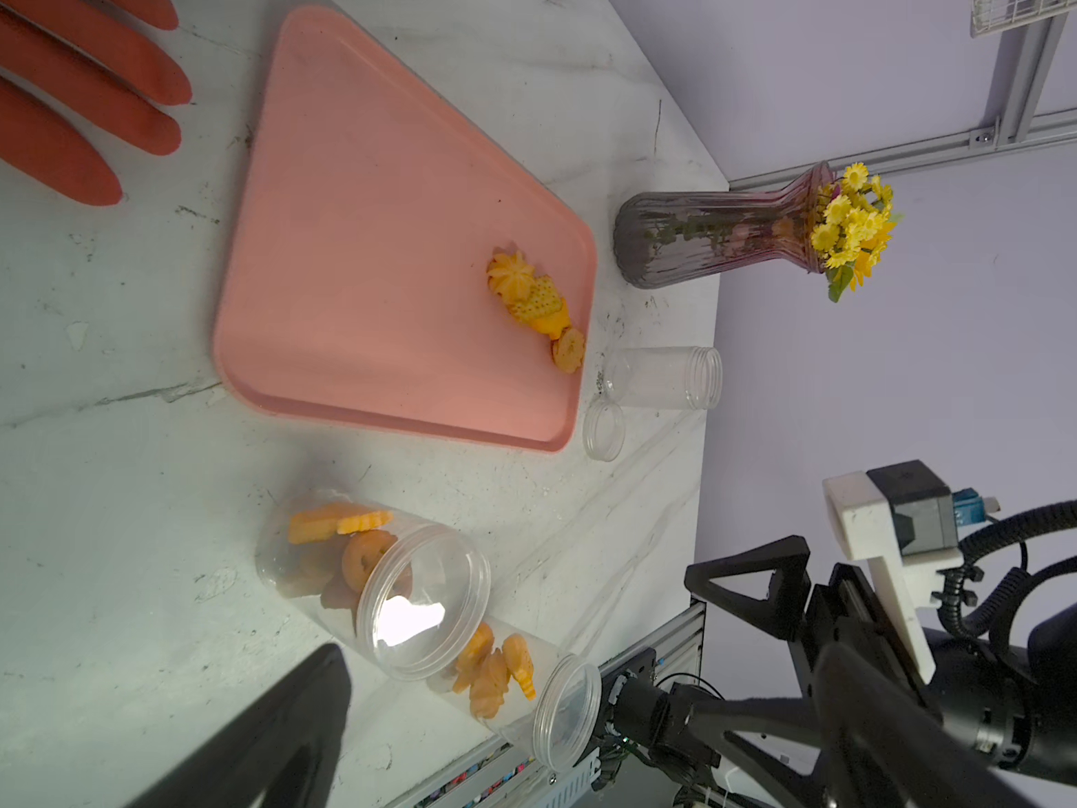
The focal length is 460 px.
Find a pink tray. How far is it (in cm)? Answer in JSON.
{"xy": [362, 331], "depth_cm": 30.1}
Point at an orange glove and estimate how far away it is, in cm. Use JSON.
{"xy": [73, 84], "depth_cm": 18.3}
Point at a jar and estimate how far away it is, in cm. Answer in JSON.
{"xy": [376, 572], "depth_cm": 20.2}
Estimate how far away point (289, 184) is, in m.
0.261
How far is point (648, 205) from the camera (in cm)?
52.3
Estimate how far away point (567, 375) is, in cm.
48.2
